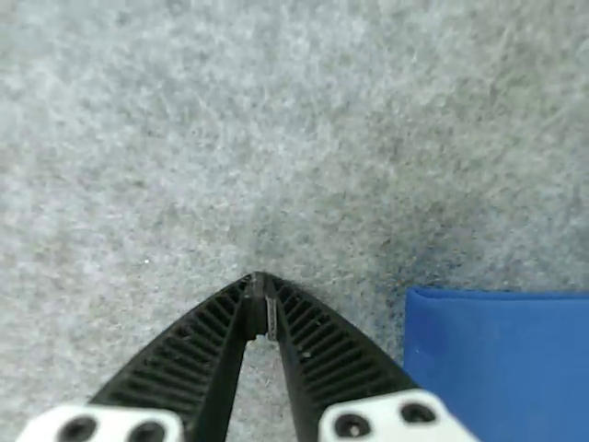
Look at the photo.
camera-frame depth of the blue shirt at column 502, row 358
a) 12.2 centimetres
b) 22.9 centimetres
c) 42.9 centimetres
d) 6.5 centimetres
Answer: a)
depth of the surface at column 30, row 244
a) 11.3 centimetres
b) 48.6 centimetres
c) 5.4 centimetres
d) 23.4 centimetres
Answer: a)
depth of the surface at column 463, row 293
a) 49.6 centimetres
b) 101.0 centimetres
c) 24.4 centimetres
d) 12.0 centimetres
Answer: d)
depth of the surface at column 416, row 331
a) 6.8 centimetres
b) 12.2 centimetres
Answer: b)
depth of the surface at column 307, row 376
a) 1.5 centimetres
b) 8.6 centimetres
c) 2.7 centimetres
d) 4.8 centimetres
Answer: b)
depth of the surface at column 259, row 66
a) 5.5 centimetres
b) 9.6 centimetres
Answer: b)
